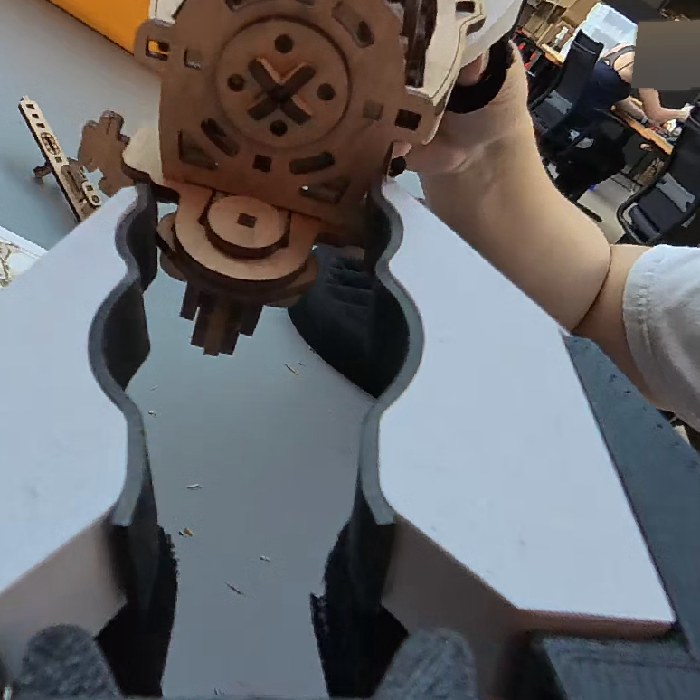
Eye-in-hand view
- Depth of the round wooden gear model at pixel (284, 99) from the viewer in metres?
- Approximately 0.123 meters.
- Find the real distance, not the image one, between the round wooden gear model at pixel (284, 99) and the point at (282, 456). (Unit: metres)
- That's roughly 0.208 meters.
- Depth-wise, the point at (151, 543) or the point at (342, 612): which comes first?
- The point at (151, 543).
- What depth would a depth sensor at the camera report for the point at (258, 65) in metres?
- Roughly 0.119 meters from the viewpoint.
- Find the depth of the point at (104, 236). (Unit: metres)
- About 0.109 meters from the camera.
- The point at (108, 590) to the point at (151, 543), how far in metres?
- My estimate is 0.009 meters.
